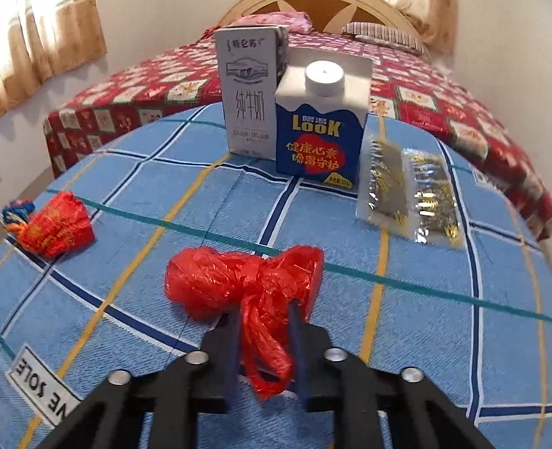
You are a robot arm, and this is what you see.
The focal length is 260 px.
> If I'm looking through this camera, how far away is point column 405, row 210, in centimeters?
18.9 cm
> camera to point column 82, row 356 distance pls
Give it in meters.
0.109 m
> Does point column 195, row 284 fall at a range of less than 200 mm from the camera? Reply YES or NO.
YES
